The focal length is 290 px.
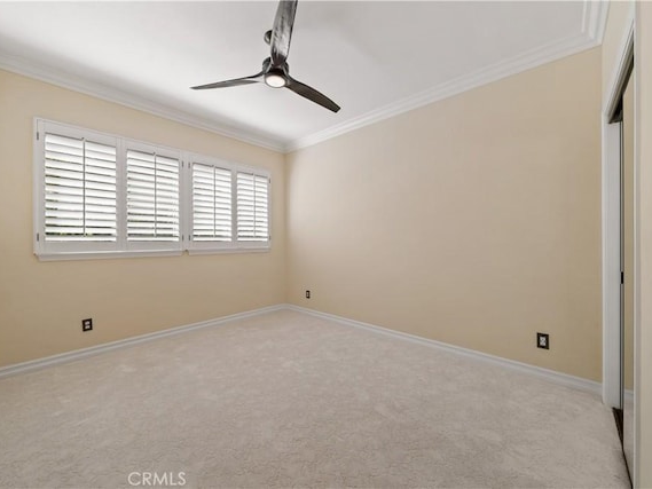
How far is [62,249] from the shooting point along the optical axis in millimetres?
2595

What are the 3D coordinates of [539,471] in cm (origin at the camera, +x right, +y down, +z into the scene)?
(102, 109, 144)

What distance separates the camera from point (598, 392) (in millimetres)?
2178

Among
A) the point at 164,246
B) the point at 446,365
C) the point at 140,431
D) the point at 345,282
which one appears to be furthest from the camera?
the point at 345,282

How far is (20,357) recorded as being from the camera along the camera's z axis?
2383 mm

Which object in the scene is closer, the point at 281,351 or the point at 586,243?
the point at 586,243

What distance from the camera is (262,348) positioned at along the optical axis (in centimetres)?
300

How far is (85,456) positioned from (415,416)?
1843 mm

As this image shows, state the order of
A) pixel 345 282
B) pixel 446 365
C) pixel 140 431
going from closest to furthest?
pixel 140 431
pixel 446 365
pixel 345 282

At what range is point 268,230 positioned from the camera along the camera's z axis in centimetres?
450

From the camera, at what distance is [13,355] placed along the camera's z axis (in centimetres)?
235

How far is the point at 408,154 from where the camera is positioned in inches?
129

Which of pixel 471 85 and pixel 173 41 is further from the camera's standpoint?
pixel 471 85

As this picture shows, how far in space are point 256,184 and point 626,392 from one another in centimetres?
411

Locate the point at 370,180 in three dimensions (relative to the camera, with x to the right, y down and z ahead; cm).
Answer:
(54, -79, 363)

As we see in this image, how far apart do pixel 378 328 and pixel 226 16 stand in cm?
327

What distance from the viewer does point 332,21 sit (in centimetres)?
206

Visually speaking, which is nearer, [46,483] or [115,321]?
[46,483]

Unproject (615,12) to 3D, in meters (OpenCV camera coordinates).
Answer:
(1.62, -1.31, 1.70)

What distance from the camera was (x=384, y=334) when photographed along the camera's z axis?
347 cm

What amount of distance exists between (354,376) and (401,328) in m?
1.11

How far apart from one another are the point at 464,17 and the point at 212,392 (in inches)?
126

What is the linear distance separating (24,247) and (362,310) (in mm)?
3390
